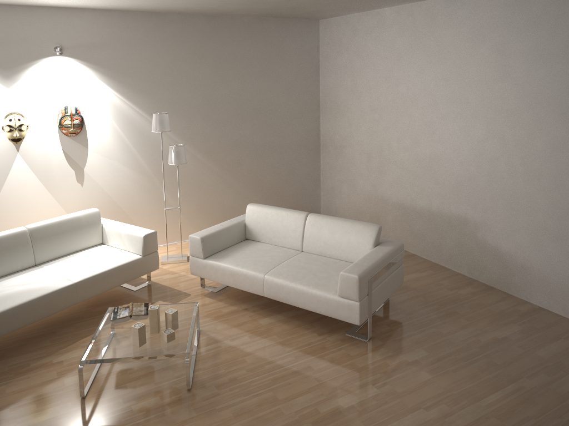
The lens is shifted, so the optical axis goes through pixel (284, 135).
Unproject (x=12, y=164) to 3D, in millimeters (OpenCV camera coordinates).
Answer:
(-2819, 303, 5043)

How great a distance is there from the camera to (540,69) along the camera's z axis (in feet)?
13.4

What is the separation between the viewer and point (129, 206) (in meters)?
5.69

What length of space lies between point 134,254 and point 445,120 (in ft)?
11.0

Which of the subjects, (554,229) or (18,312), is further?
(554,229)

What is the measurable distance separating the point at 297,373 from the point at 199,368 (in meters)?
0.69

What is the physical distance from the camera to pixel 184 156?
5.31m

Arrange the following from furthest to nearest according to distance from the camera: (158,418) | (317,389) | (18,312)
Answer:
(18,312) → (317,389) → (158,418)

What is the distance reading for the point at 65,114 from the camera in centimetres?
521

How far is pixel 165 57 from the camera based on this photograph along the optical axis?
574 cm

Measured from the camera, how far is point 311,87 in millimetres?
6824

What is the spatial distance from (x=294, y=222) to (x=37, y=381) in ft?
7.80

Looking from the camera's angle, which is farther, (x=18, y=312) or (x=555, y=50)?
(x=555, y=50)

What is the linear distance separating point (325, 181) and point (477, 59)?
2.99 m

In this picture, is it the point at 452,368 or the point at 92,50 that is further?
the point at 92,50

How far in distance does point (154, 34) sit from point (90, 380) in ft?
12.1

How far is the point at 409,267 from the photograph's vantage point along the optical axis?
16.9 feet

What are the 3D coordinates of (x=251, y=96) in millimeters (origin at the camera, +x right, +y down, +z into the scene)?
(-432, -511, 6360)

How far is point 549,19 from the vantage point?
3.99m

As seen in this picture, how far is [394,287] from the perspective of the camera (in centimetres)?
414

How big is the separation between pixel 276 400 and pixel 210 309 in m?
1.36

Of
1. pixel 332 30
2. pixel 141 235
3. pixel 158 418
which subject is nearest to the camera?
pixel 158 418

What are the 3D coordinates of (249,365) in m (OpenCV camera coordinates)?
(-0.25, 1.64, 3.46)
